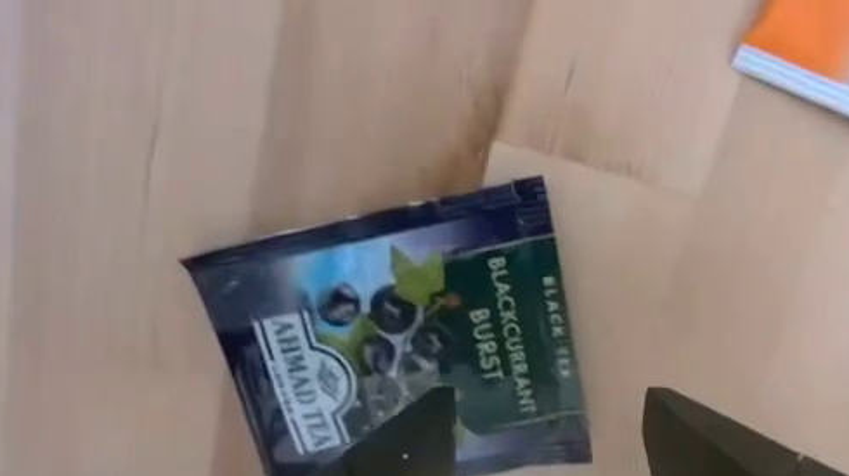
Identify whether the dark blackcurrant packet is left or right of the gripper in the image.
left

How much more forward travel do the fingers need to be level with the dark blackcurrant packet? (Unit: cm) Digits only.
1.3

